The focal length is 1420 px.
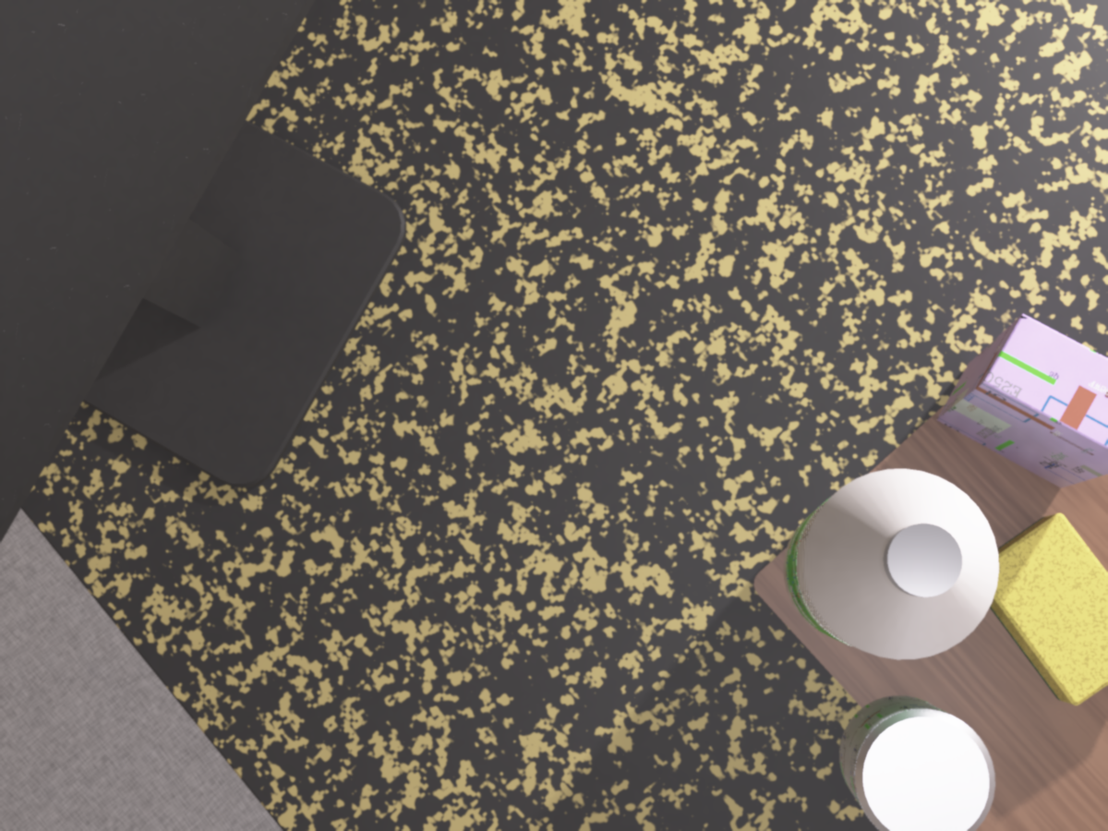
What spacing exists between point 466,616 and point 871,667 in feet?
0.841

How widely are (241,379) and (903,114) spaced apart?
0.467 metres

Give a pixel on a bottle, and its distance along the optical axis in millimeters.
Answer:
(894,565), 580 millimeters

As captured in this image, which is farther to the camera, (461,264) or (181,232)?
(461,264)

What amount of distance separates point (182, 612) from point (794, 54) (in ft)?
1.790

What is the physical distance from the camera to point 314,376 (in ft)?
3.058

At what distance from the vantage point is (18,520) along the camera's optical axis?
71.18 inches

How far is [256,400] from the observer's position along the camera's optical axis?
0.935 meters

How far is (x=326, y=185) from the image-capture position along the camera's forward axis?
0.947 meters

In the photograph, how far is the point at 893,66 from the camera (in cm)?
92.3

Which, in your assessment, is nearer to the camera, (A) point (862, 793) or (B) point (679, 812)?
(A) point (862, 793)

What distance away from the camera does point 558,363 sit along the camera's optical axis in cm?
92.4

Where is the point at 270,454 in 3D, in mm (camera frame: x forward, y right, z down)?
(929, -186, 26)

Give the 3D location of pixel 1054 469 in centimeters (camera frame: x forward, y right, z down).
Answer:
(83.5, 29.5, 3.2)

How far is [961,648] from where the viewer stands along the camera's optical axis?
0.872 meters

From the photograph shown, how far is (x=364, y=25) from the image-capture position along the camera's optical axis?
38.14 inches

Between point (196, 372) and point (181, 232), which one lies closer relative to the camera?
point (181, 232)

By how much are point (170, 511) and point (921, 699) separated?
0.499 metres

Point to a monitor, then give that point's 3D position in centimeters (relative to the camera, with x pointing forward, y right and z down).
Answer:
(124, 234), at (77.2, -23.4, -9.8)
